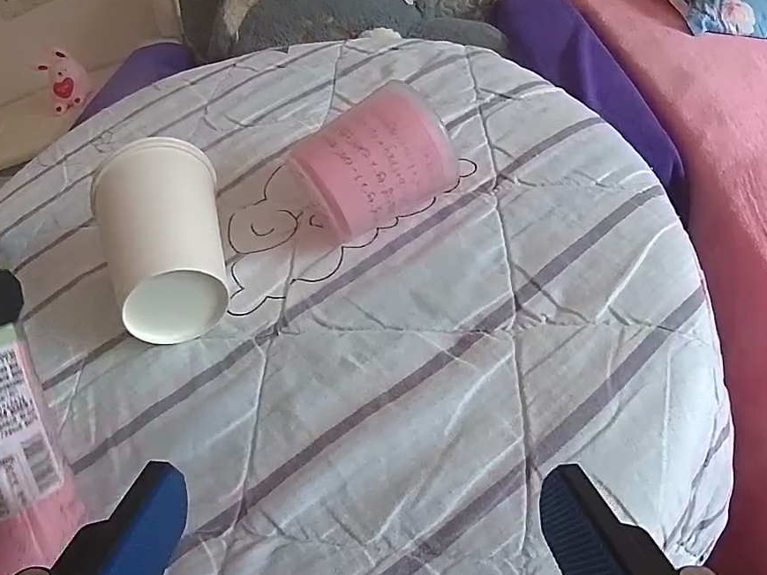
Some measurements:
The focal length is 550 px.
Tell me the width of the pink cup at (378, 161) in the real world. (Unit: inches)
2.7 in.
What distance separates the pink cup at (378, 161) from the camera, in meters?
0.245 m.
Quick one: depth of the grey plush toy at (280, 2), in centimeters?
82.6 cm.
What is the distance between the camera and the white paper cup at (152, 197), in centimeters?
24.7 cm.
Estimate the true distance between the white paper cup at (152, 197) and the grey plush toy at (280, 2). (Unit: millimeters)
775 mm.
